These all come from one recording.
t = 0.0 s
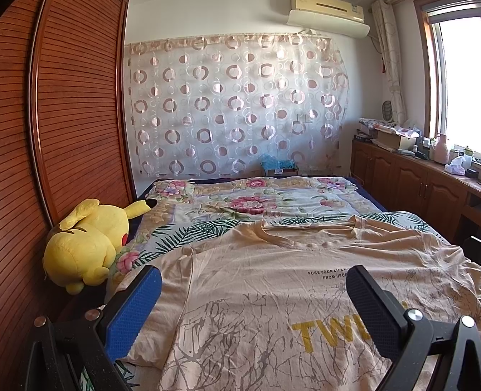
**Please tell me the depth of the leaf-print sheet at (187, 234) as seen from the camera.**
43.5 centimetres.

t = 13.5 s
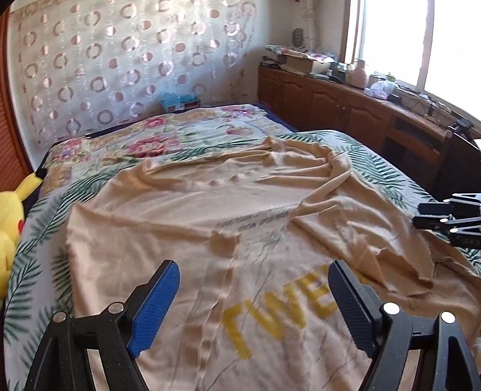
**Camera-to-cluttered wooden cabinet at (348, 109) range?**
128.5 centimetres.

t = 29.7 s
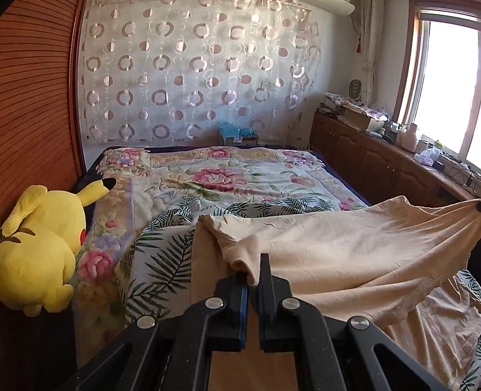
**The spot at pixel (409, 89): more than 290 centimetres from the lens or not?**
Nope.

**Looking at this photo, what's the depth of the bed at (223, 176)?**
108.9 centimetres.

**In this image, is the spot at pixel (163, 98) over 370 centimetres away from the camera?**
Nope.

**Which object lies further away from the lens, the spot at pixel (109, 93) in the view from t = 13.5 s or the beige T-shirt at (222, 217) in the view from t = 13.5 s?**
The spot at pixel (109, 93) in the view from t = 13.5 s.

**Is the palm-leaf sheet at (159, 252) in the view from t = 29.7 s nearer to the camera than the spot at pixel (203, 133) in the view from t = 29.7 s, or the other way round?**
The palm-leaf sheet at (159, 252) in the view from t = 29.7 s.

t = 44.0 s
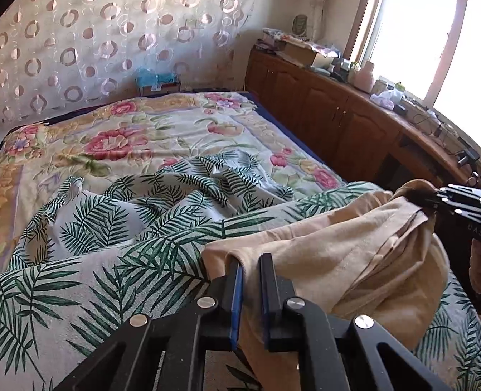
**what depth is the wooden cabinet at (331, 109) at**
125.0 centimetres.

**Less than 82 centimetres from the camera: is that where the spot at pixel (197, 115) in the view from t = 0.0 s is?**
Nope.

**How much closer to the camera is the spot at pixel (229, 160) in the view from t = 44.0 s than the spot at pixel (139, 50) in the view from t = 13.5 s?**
69.5 centimetres.

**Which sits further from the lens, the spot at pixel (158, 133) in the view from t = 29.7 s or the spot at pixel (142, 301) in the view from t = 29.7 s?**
The spot at pixel (158, 133) in the view from t = 29.7 s.

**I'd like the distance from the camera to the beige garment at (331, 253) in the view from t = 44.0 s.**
12.6 centimetres.

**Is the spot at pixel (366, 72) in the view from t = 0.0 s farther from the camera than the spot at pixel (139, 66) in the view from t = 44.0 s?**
Yep.

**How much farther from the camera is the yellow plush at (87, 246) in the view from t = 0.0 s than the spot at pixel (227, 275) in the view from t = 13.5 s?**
31.7 centimetres.

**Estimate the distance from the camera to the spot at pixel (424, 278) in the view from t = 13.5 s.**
16.3 centimetres.

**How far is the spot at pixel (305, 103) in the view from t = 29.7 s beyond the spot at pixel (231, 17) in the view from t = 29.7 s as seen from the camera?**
58.4 centimetres.

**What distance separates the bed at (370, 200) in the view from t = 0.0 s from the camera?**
121.6 centimetres.

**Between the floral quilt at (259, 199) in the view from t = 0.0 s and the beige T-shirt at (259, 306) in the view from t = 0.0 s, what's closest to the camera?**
The beige T-shirt.

